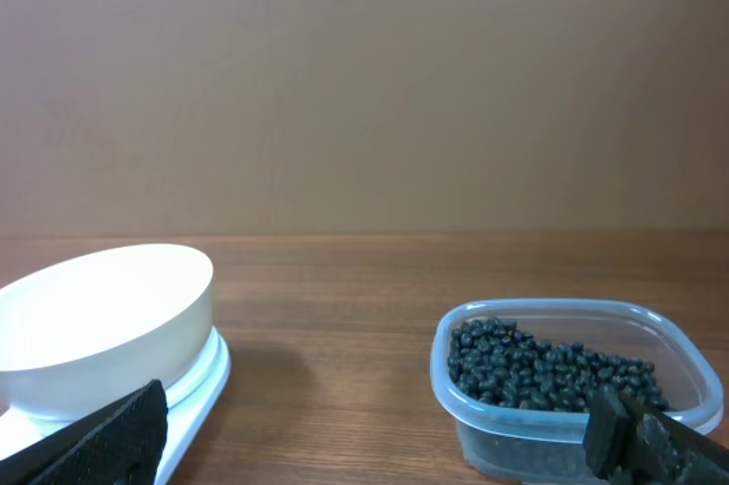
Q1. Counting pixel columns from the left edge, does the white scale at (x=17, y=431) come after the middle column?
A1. no

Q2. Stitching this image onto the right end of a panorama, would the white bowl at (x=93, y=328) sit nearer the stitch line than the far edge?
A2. yes

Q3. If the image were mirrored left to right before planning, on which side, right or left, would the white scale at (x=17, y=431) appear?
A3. right

